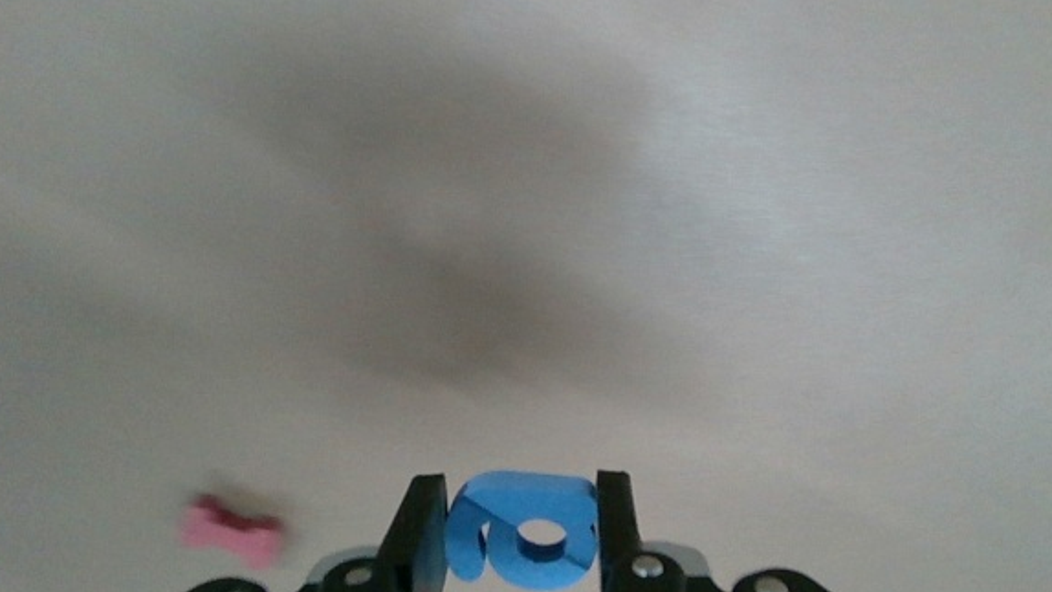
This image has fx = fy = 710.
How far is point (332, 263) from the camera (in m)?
0.226
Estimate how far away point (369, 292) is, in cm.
22.8
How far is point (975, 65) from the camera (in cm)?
21.8
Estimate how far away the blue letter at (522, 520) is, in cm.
15.1
